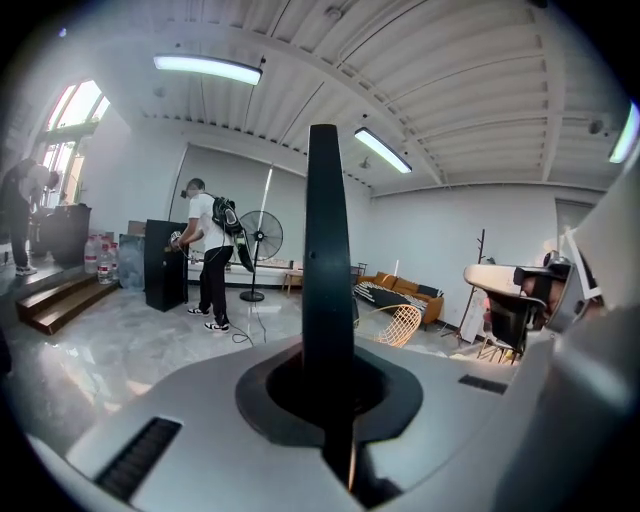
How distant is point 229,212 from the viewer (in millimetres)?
1256

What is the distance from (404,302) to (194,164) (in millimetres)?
4696

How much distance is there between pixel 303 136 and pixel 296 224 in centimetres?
178.7

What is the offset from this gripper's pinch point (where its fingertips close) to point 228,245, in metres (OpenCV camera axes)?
(-0.904, -0.161, 1.210)

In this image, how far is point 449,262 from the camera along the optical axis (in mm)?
2358

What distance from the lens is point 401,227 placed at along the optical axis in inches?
128.62

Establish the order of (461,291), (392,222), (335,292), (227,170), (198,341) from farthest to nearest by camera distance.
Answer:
1. (392,222)
2. (227,170)
3. (461,291)
4. (198,341)
5. (335,292)

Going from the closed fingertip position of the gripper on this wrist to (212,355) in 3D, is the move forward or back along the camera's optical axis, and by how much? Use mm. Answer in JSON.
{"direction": "forward", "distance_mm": 885}

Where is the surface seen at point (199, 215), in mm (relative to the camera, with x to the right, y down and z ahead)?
(-1168, -394, 1192)

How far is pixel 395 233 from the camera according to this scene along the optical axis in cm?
337.2

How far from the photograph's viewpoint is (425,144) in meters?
1.747

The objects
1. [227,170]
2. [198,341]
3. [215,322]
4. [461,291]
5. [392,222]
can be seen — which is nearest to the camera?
[198,341]

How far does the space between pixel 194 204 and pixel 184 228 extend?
26.07 inches

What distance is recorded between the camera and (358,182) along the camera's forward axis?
12.124ft

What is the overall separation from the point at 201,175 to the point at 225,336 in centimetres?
286.9

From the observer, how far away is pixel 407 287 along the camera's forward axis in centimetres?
283.5

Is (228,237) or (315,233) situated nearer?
(315,233)

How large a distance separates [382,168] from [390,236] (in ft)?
5.163

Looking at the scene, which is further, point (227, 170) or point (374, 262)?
point (374, 262)

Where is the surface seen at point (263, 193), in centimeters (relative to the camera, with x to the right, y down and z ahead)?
(-120.9, -131.0, 289.2)

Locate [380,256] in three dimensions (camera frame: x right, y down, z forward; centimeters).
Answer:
(145.7, -0.6, 364.4)

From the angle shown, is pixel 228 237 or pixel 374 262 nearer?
pixel 228 237

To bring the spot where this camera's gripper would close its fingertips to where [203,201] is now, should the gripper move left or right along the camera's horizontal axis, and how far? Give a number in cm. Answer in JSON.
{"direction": "left", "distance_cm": 115.6}

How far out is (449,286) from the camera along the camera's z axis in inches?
90.34

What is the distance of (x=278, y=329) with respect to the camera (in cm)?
166.2

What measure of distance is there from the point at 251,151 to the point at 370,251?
357.6cm

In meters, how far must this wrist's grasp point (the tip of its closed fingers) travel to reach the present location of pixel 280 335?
1.727
